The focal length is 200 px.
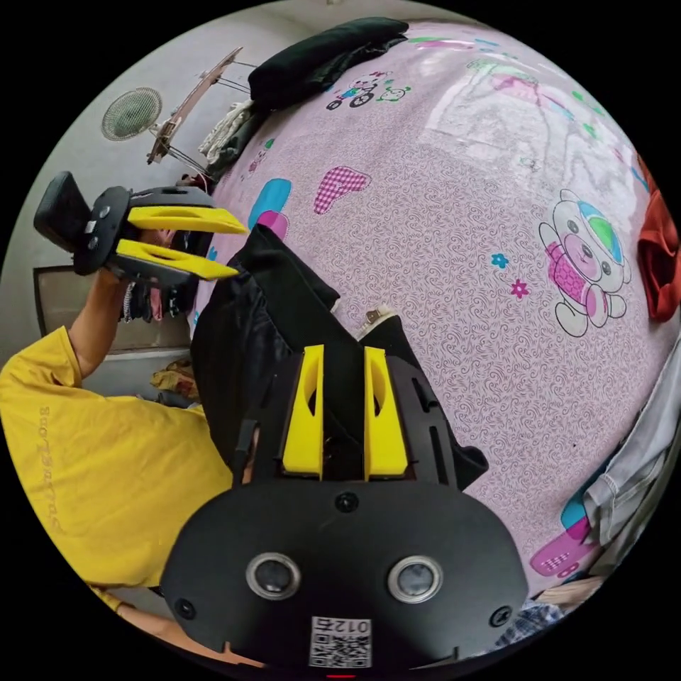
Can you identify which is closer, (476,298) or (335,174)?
(476,298)

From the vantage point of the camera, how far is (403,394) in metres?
0.084

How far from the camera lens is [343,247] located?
19.9cm

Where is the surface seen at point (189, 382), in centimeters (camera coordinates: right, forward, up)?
(-144.6, 153.2, -33.4)

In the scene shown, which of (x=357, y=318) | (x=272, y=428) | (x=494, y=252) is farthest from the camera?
(x=357, y=318)

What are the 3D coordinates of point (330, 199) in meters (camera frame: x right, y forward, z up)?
(-0.015, 0.212, 0.189)

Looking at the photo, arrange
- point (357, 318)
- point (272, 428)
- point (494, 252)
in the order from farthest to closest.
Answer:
point (357, 318) → point (494, 252) → point (272, 428)

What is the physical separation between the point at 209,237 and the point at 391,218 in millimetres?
571

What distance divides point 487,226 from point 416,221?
6.5 centimetres

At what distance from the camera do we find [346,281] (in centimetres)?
19.8

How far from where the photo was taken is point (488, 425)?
127 millimetres

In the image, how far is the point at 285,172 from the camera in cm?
27.2

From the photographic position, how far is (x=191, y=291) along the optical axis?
51.3 cm

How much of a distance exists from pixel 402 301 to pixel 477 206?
0.372ft

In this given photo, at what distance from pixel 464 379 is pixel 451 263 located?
0.313 ft

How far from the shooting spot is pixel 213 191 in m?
0.550

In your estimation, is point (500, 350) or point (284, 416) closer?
point (284, 416)

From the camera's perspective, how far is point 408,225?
15.8cm

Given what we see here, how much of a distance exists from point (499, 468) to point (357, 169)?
350 millimetres

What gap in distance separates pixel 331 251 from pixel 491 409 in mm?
221

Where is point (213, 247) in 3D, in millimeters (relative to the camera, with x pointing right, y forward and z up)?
(-374, 459, 290)

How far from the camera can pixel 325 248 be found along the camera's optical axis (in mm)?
213

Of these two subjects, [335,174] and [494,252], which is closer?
[494,252]
